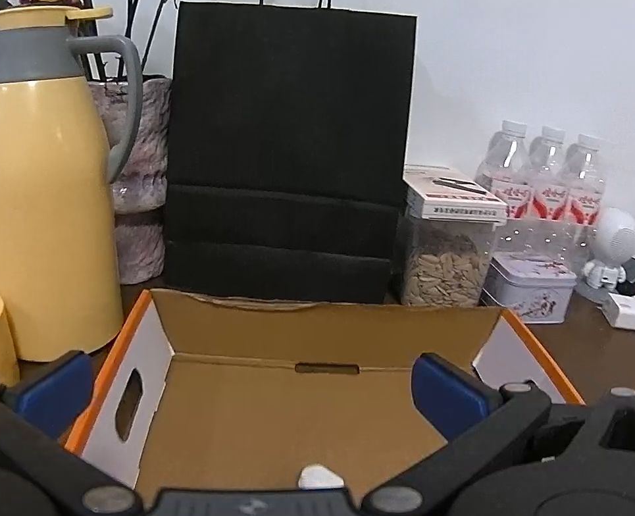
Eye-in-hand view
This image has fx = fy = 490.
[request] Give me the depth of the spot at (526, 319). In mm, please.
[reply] 555 mm from the camera.
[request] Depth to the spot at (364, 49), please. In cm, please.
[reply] About 45.9 cm.
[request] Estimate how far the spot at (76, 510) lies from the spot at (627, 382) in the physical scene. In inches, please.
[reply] Approximately 21.8 in.
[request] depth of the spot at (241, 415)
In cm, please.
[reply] About 37.1 cm from the camera.
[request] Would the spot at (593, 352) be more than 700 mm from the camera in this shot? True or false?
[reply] False.
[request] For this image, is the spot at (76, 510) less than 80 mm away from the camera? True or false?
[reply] True.
